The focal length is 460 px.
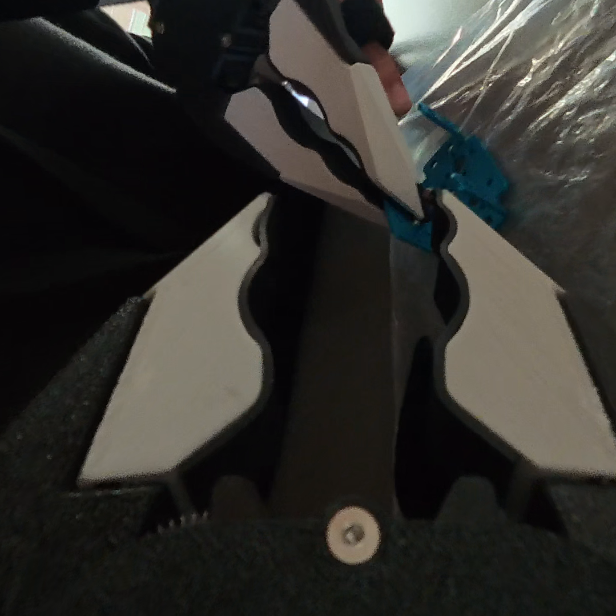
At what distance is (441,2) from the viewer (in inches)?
8.71

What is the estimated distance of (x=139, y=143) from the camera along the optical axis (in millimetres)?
266

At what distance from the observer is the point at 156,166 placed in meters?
0.272

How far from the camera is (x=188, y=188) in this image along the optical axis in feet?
0.915

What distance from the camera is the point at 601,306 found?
11.6cm

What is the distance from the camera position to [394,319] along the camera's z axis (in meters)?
0.197

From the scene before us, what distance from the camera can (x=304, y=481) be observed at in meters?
0.236

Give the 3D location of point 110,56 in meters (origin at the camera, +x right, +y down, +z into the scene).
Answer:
(-0.114, -0.151, 0.264)

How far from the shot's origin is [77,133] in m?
0.254

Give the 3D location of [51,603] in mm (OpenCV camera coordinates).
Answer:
(-25, 29, 55)

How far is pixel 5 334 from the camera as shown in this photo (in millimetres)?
245

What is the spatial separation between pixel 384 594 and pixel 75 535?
3.7 cm

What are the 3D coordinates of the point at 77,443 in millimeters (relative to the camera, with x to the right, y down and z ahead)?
(-32, 18, 73)
